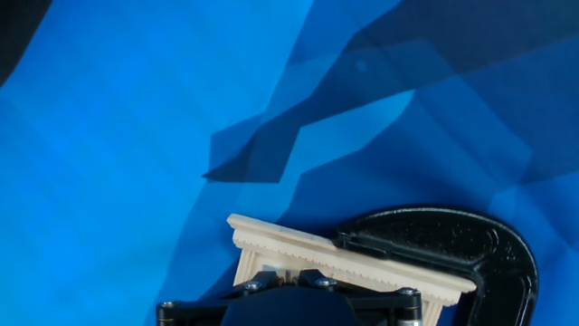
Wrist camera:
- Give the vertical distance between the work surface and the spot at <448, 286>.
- 0.6 inches
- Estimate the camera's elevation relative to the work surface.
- 11.0 inches
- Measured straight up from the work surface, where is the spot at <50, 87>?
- 0.0 inches
